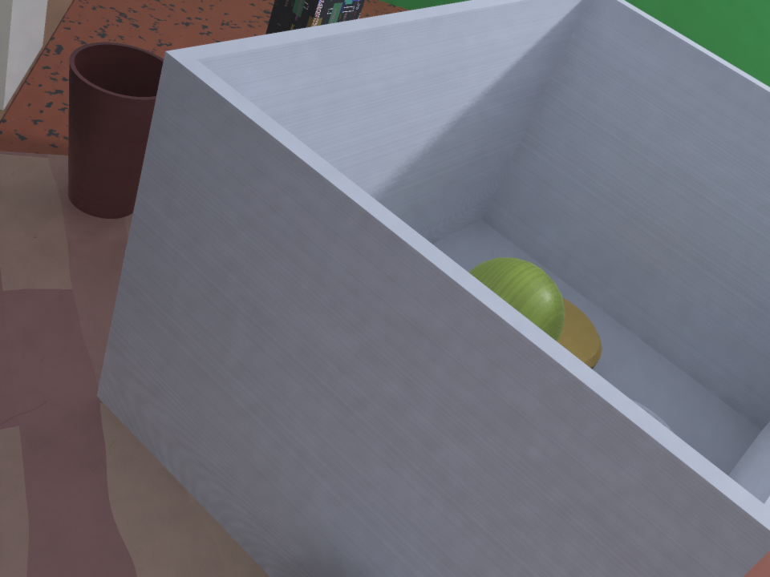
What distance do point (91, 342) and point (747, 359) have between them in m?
0.47

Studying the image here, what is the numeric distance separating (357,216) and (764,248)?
0.41m

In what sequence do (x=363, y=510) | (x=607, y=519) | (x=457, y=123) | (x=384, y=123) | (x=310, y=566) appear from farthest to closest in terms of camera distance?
(x=457, y=123) → (x=384, y=123) → (x=310, y=566) → (x=363, y=510) → (x=607, y=519)

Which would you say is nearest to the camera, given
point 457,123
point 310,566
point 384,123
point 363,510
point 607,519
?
point 607,519

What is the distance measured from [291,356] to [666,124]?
392mm

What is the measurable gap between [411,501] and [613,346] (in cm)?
37.7

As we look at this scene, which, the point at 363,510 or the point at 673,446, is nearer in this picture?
the point at 673,446

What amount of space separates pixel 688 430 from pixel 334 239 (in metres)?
0.41

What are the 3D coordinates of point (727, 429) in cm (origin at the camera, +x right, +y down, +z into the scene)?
(25.5, 10.6, 68.7)

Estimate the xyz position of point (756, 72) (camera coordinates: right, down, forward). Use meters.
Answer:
(0.479, -0.279, 1.187)

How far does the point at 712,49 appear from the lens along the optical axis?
1165mm

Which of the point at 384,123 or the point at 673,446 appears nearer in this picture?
the point at 673,446

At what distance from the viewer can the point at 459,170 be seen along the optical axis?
2.274 ft

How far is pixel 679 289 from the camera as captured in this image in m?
0.71

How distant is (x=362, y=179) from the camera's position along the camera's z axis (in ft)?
1.91

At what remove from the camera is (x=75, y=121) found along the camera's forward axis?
1.954 ft

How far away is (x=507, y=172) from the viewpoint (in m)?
0.77

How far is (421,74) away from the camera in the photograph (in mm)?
554

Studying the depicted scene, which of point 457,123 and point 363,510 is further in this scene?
point 457,123

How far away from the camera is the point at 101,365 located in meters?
0.54

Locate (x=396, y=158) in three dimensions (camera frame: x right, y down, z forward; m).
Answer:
(0.008, -0.085, 0.600)

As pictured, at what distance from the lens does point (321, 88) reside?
0.48 meters

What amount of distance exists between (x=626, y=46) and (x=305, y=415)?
407 mm
